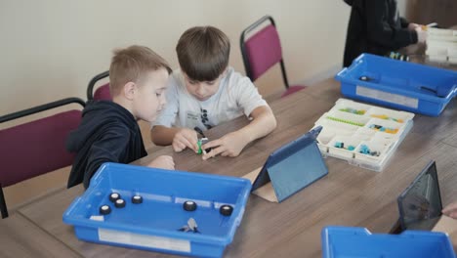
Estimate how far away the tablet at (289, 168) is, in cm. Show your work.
Opposite edges: (251, 192), (320, 150)
Actual size ≈ 21.7 cm
Size in pixels = sqrt((320 - 251)^2 + (192 - 150)^2) = 81 px
Focal length ≈ 550 px
Distance = focal length * actual size / size in pixels = 550 * 21.7 / 81 = 147.3 cm
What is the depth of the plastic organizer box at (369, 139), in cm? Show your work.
Opposite edges: (314, 123), (402, 141)
Actual size ≈ 27.9 cm
Size in pixels = sqrt((402 - 314)^2 + (141 - 123)^2) = 90 px
Distance = focal length * actual size / size in pixels = 550 * 27.9 / 90 = 170.5 cm
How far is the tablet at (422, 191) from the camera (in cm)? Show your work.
Opposite edges: (423, 169), (429, 230)
Actual size ≈ 15.0 cm
Size in pixels = sqrt((429 - 423)^2 + (230 - 169)^2) = 61 px
Distance = focal length * actual size / size in pixels = 550 * 15.0 / 61 = 135.2 cm
